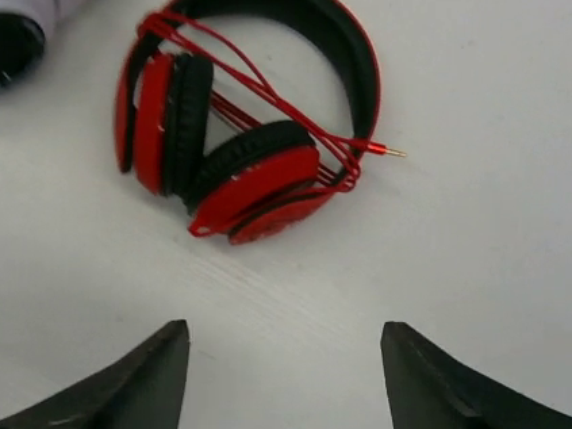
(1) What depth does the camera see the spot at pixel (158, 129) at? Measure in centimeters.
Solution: 28.3 centimeters.
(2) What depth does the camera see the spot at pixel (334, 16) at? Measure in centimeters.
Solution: 36.3 centimeters.
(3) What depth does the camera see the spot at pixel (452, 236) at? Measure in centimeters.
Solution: 39.5 centimeters.
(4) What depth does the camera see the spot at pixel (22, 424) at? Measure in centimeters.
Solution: 7.5 centimeters.
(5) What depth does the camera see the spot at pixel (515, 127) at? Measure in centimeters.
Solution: 41.7 centimeters.
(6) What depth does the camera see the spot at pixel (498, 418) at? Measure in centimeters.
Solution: 7.6 centimeters.
